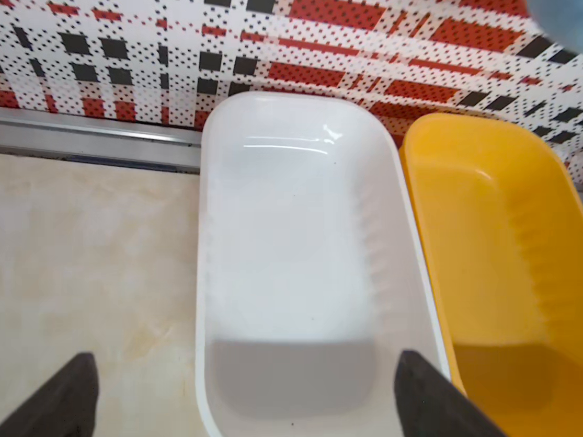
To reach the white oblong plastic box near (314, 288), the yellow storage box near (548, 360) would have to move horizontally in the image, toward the left.
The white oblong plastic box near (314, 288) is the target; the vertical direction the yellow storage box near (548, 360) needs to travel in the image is up.
